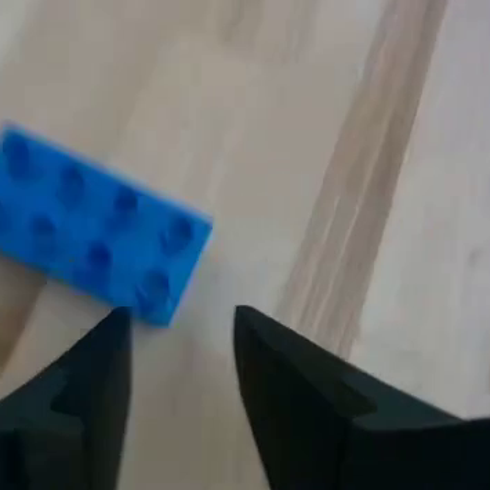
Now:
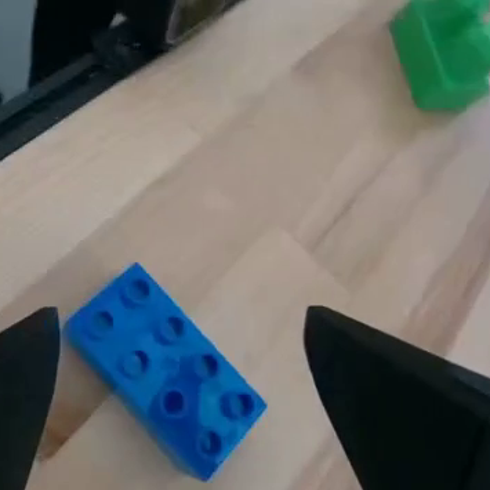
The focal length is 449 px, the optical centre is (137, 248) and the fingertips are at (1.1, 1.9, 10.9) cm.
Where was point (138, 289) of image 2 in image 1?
[17, 153]
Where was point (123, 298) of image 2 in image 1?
[5, 171]
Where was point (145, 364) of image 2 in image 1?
[57, 232]
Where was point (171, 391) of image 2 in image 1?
[96, 248]
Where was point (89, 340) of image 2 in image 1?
out of view
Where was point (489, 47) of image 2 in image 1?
out of view
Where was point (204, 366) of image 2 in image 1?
[123, 211]
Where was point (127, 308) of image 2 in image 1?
[14, 180]
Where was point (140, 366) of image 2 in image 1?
[53, 236]
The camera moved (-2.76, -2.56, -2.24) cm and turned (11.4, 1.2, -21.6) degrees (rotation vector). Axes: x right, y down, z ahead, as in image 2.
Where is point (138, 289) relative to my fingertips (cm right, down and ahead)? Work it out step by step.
In image 1: (17, 153)
Lens distortion: small
With the camera's turn undone = (17, 153) rotated by (-11.4, -1.2, 21.6) degrees = (37, 203)
Shift in x = 37 - 138 = -101 px
Pixels from centre = 37 - 137 = -100 px
Depth = (focal length · move right - pixels from centre · move ahead) / shift = (449 · (-2.76) - (-100) · (-2.24)) / (-101) = (-1239.24 - 224) / (-101) = -1463.24 / (-101) = 14.5 cm
Right of the camera = (x - centre x) · depth / focal length = (138 - 137) · 14.5 / 449 = 0.0 cm
Down from the camera = (y - centre y) · depth / focal length = (289 - 248) · 14.5 / 449 = 1.3 cm
Offset = (right, down, depth) - fingertips = (0.0, 1.3, 14.5) - (1.1, 1.9, 10.9) = (-1.1, -0.6, 3.6) cm
If I closed now, would that point be between the fingertips? no
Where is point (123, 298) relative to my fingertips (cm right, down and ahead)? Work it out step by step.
In image 1: (5, 171)
Lens distortion: small
With the camera's turn undone = (5, 171) rotated by (-11.4, -1.2, 21.6) degrees = (19, 215)
Shift in x = 19 - 123 = -104 px
Pixels from centre = 19 - 137 = -118 px
Depth = (focal length · move right - pixels from centre · move ahead) / shift = (449 · (-2.76) - (-118) · (-2.24)) / (-104) = (-1239.24 - 264.32) / (-104) = -1503.56 / (-104) = 14.5 cm
Right of the camera = (x - centre x) · depth / focal length = (123 - 137) · 14.5 / 449 = -0.5 cm
Down from the camera = (y - centre y) · depth / focal length = (298 - 248) · 14.5 / 449 = 1.6 cm
Offset = (right, down, depth) - fingertips = (-0.5, 1.6, 14.5) - (1.1, 1.9, 10.9) = (-1.6, -0.3, 3.6) cm
If I closed now, would that point be between the fingertips? no
